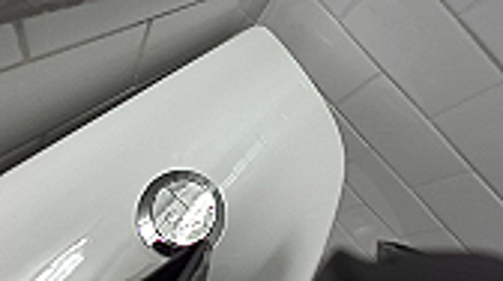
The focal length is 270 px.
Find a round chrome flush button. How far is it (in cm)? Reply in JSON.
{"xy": [181, 207], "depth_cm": 21.5}
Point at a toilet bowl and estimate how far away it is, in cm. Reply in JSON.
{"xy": [232, 121], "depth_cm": 27.2}
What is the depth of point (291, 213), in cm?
26.2
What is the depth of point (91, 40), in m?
0.17
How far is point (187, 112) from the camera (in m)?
0.25
